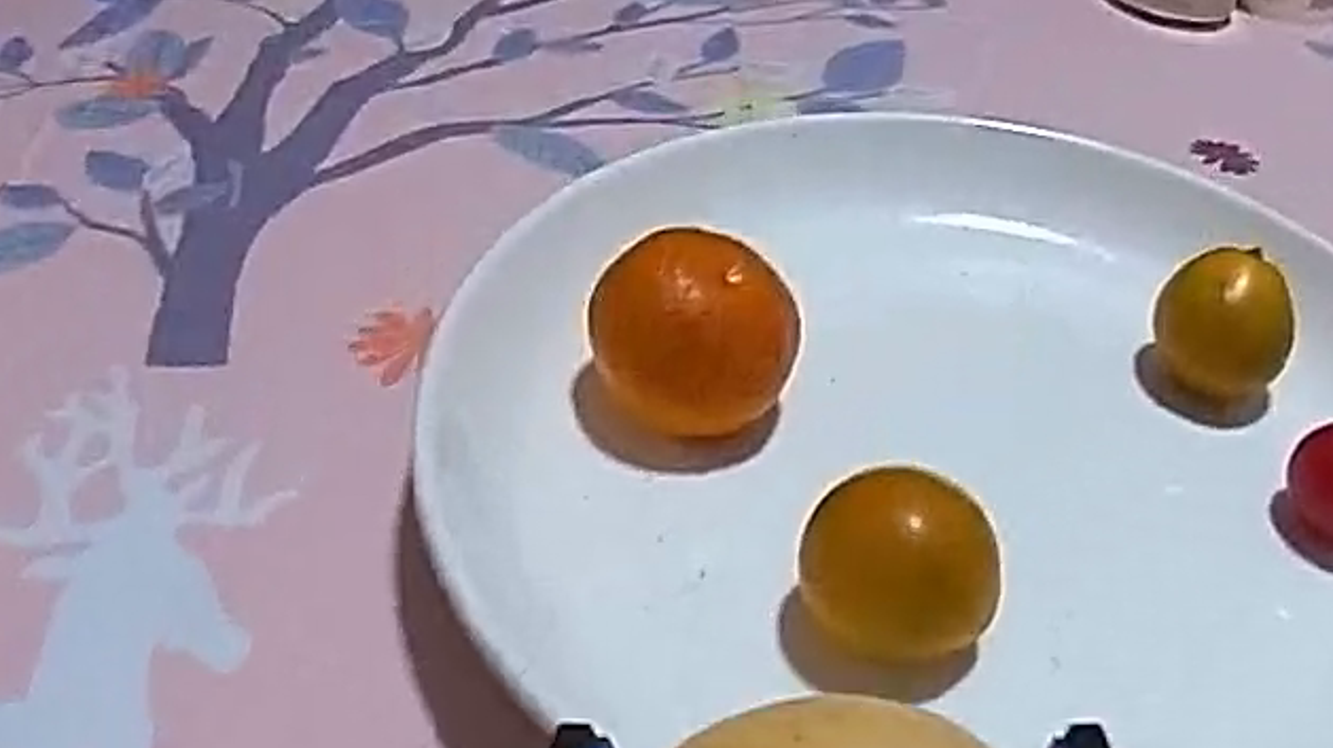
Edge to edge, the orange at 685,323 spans 1.9 inches.
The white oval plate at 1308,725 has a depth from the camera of 10.1 inches.
